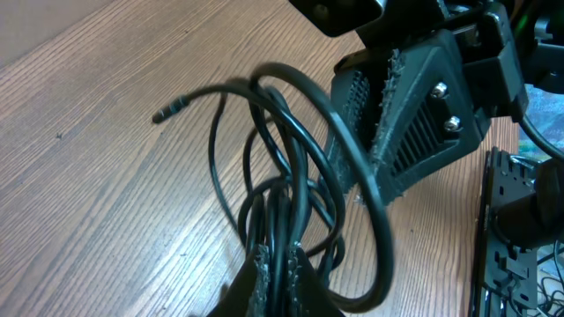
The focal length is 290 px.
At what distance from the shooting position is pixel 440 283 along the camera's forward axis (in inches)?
14.89

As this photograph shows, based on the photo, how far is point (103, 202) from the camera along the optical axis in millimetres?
357

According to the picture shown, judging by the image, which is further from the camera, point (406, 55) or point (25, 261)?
point (25, 261)

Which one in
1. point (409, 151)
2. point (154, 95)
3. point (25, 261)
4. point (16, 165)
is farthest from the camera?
point (154, 95)

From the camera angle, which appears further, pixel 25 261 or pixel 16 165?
pixel 16 165

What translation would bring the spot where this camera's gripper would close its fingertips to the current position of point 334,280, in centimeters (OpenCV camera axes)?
(6.5, 11.9, 26.2)

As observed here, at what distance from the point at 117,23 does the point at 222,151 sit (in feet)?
1.08

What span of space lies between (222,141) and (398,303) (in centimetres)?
32.2

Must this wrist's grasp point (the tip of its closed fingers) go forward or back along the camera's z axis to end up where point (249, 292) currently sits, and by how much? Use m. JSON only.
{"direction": "back", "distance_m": 0.031}

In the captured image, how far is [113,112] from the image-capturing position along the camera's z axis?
423 mm

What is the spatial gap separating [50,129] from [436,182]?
0.58m

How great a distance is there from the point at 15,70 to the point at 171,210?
1.104ft

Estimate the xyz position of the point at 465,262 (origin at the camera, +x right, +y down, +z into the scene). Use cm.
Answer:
(25.7, 14.6, 39.8)

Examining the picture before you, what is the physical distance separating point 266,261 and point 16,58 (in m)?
0.57

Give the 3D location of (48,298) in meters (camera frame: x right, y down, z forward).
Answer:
(-0.248, 0.147, 0.300)

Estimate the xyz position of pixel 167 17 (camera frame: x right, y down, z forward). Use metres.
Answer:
(-0.220, -0.271, 0.543)

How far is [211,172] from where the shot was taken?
0.40 m

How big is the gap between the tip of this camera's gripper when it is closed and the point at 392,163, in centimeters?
7.3

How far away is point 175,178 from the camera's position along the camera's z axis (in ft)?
1.28

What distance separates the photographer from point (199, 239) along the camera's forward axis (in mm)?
355

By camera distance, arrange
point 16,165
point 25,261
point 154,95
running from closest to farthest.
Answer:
point 25,261 → point 16,165 → point 154,95

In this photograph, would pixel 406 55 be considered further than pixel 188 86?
No

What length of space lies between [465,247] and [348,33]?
1.512 feet

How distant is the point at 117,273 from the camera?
321 millimetres

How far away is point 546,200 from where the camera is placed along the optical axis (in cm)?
32.2

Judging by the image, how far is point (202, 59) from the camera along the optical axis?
0.50 m

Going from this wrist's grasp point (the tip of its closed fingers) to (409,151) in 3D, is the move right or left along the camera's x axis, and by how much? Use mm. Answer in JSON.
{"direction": "right", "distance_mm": 63}
